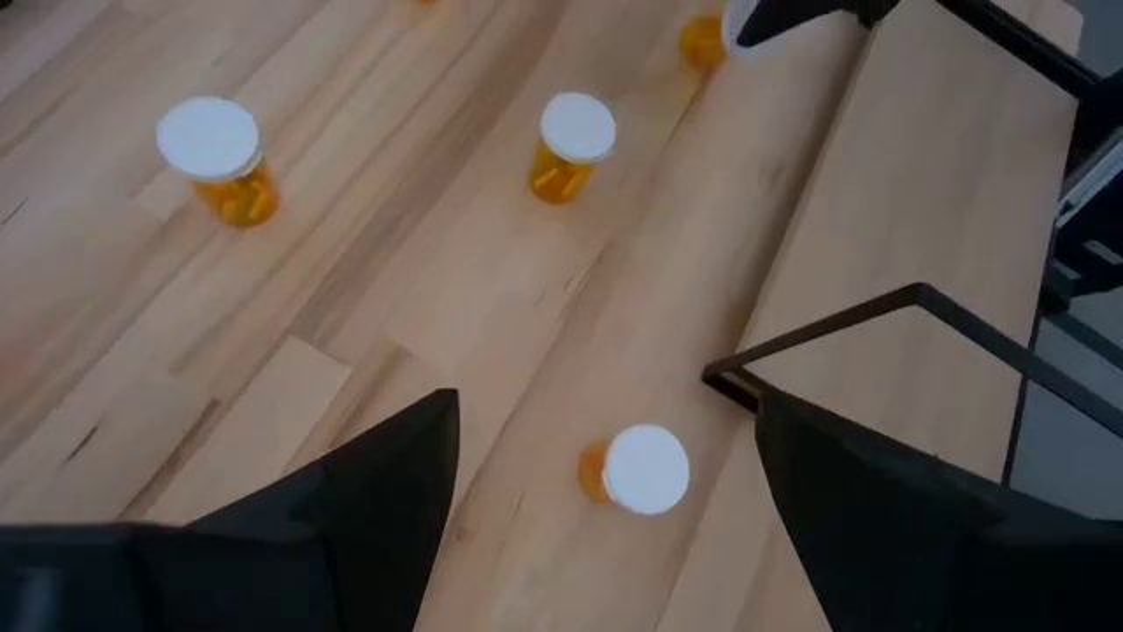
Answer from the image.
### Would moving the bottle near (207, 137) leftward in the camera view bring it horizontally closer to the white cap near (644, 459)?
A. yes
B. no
B. no

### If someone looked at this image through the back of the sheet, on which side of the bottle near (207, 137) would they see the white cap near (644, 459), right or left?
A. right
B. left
B. left

